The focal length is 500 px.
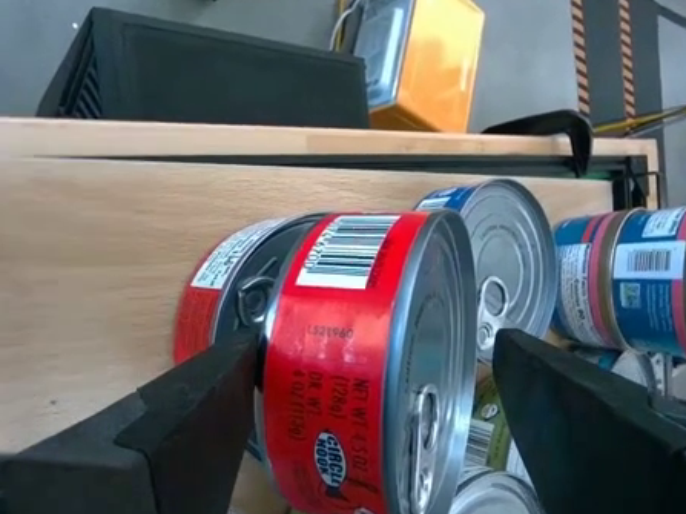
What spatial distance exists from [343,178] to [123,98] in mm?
525

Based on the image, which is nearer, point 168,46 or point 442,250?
point 442,250

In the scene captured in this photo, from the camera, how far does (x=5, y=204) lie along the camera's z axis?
0.13 meters

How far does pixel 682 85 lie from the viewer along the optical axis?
3.10 metres

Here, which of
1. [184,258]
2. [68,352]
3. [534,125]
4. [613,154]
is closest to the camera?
[68,352]

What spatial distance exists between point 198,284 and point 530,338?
0.303 feet

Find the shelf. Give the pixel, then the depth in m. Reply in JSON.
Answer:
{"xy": [68, 273], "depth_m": 0.140}

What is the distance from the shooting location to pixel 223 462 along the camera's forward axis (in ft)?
0.27

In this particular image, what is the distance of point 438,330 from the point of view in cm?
12.9

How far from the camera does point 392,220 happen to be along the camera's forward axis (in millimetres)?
116

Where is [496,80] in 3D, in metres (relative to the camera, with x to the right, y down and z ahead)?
(0.585, -0.675, 1.913)

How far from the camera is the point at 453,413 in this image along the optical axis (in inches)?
5.43

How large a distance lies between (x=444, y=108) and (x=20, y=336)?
134.9 centimetres

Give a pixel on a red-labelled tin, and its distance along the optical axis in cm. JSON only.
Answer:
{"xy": [366, 364], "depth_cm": 9.4}

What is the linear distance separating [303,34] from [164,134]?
117.8 centimetres

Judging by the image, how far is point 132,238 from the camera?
0.496ft

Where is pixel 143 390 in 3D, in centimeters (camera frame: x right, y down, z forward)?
(-3.0, 2.0, 7.3)

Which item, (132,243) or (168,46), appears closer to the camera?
(132,243)

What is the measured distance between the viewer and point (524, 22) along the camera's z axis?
203.9 cm
